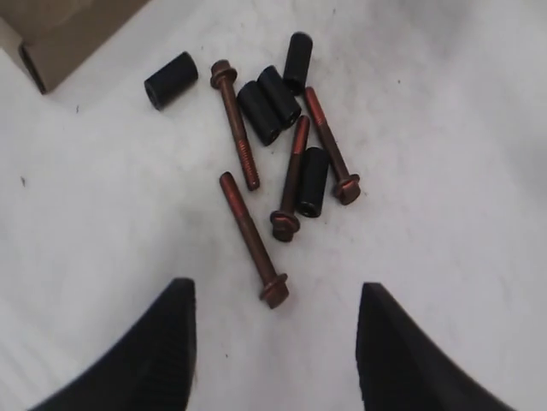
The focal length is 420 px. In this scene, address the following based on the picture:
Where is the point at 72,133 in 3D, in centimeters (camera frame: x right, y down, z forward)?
(-10.9, -2.9, 22.9)

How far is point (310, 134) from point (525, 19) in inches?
8.54

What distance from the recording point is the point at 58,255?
0.687 feet

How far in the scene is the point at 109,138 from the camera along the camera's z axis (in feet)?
0.77

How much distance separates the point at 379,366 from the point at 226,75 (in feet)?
0.65

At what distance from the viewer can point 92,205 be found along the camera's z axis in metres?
0.22

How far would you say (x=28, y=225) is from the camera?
0.21 meters

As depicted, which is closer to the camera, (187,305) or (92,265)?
(187,305)

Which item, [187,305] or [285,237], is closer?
[187,305]

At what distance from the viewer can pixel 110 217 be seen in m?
0.22

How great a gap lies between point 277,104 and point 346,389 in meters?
0.16

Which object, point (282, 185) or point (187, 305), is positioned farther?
point (282, 185)

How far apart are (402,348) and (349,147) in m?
0.19

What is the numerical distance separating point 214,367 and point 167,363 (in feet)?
0.44

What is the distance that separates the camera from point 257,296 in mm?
227

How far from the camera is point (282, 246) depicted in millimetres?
239

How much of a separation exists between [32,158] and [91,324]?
9.0 centimetres

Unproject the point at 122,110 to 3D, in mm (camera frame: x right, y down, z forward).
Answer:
(-86, -43, 240)

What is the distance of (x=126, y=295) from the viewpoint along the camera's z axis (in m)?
0.21

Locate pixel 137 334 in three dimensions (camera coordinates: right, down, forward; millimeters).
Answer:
(-29, 31, 89)

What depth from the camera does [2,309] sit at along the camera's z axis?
0.653 ft
